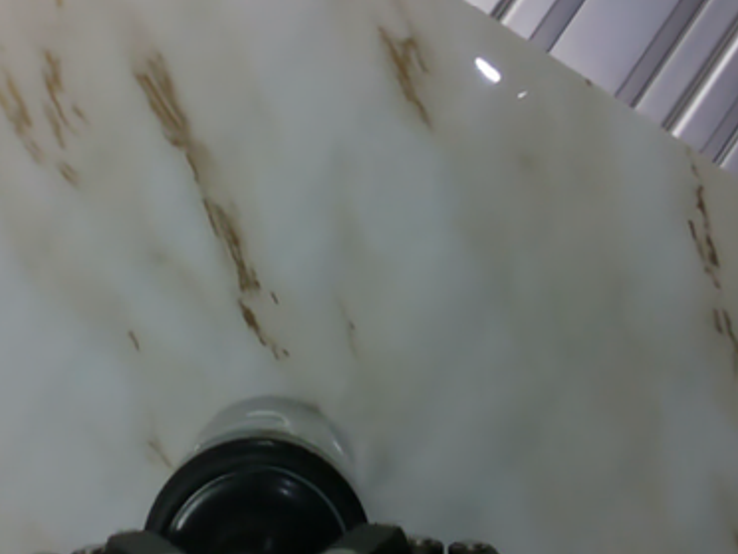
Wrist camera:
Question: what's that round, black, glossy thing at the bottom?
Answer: looks like a lid on a clear container

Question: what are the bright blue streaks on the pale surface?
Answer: the streaks are actually brown, not blue, and look like a marble pattern.

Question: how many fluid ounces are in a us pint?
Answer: 16 fluid ounces

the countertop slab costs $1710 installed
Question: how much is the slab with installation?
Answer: $1710

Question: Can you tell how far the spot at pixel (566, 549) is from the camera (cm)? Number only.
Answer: 36.1

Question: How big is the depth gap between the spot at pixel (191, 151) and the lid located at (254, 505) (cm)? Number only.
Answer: 13.0

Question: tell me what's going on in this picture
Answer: a shiny pale surface with brown marble-like streaks fills most of the view. a round black thing with something clear around it sits at the bottom, near the dark tips of the gripper. there's a ridged silvery panel in the top right corner.

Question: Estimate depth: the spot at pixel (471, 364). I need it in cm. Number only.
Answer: 35.9

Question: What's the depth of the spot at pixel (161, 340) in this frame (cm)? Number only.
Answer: 34.9

